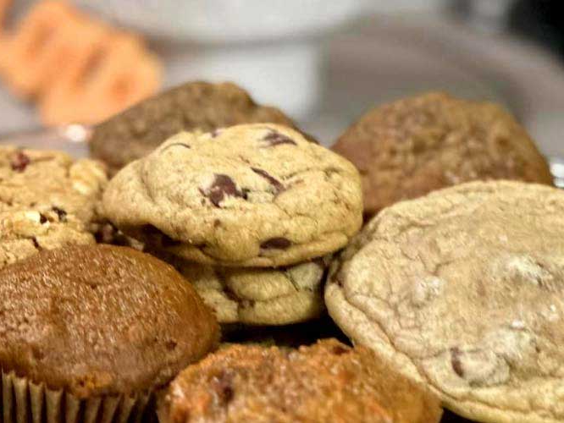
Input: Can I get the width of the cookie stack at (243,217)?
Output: The cookie stack at (243,217) is roughly 6.9 cm across.
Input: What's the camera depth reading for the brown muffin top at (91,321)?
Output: The brown muffin top at (91,321) is at a depth of 36.1 cm.
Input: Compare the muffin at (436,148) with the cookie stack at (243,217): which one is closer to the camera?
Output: Checking the muffin at (436,148) against the cookie stack at (243,217), the one with less depth is the cookie stack.
